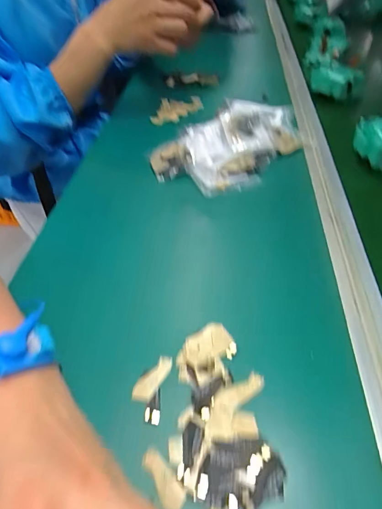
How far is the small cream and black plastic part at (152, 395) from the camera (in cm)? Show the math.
Endpoints: (162, 356), (146, 423)
Actual size: about 5.1 cm
Size in the image = sqrt((162 - 146)^2 + (423 - 356)^2) = 69 px
Focal length: about 350 px
Distance from the camera = focal length * actual size / size in the image = 350 * 5.1 / 69 = 25.9 cm
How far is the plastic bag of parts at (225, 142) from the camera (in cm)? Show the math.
Endpoints: (162, 181), (278, 106)
Actual size: about 19.6 cm
Size in the image = sqrt((278 - 162)^2 + (181 - 106)^2) = 138 px
Distance from the camera = focal length * actual size / size in the image = 350 * 19.6 / 138 = 49.7 cm
